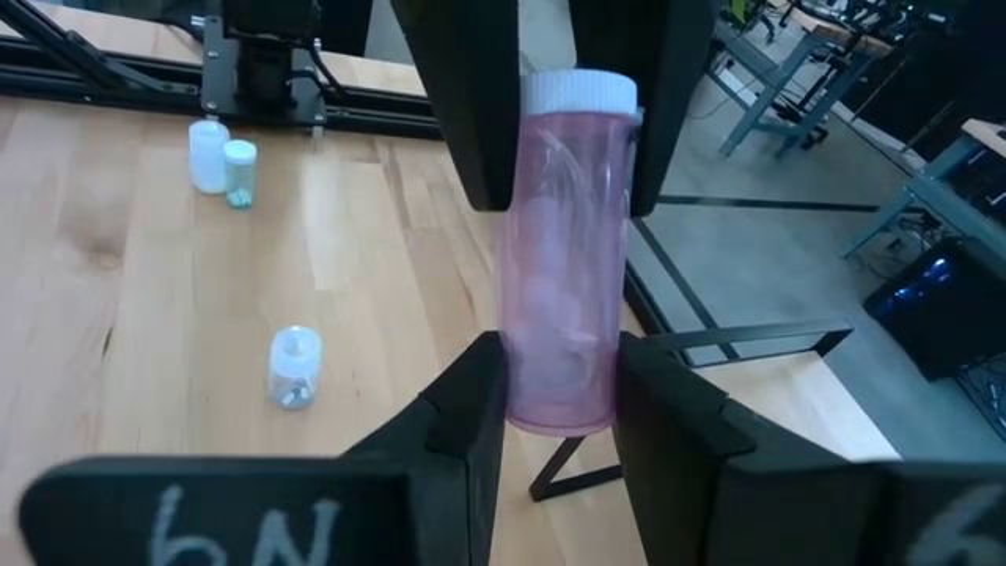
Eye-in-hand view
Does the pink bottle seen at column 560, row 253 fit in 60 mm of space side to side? yes
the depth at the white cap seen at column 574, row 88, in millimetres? Close to 85 mm.
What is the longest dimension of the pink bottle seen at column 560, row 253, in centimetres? Best guess, 6.5 cm.
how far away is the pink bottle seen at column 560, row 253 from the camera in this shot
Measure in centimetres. Roughly 8.7 cm from the viewpoint.
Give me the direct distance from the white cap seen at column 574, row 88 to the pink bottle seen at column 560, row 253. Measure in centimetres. It comes to 2.8 cm.
